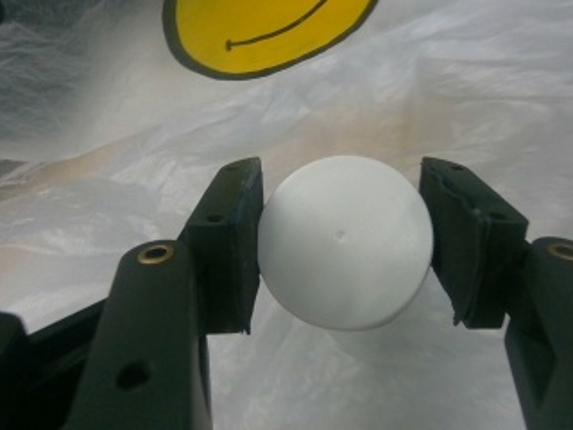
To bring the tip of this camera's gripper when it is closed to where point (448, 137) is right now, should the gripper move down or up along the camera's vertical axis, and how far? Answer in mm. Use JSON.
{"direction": "up", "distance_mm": 38}

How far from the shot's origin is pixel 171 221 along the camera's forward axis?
0.780ft

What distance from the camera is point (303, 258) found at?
0.096m

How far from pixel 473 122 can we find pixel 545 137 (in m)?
0.036

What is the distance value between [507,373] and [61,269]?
0.246 metres

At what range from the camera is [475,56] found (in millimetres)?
237

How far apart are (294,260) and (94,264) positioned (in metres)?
0.186

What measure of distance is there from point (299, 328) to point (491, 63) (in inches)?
7.71

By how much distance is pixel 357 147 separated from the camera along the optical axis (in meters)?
0.223

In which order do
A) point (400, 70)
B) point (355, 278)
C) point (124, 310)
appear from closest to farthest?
1. point (124, 310)
2. point (355, 278)
3. point (400, 70)

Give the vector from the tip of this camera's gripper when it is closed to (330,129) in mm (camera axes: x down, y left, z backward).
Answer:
(-49, -13, -134)

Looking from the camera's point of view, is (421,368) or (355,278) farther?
(421,368)

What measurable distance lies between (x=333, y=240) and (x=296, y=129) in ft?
0.528

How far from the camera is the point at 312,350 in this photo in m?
0.162

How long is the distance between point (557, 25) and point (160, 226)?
0.904 feet

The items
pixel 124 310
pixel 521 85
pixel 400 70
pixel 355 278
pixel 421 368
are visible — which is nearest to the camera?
pixel 124 310

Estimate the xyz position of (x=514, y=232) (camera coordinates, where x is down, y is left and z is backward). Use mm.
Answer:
(3, -45, -73)

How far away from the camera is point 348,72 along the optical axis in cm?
27.0

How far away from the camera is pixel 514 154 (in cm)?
18.4

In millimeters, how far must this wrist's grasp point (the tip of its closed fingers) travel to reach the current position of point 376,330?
76

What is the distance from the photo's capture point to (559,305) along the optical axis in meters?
0.058

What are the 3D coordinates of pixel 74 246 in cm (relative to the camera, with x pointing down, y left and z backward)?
(2.0, 13.2, -25.6)

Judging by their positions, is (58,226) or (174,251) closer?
(174,251)

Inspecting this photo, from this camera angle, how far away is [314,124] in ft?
0.809

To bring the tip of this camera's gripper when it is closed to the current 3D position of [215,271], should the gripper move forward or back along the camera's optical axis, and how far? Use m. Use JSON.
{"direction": "back", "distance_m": 0.024}

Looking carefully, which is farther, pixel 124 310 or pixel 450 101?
pixel 450 101

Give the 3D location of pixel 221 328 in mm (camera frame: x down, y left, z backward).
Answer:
(25, 14, -87)
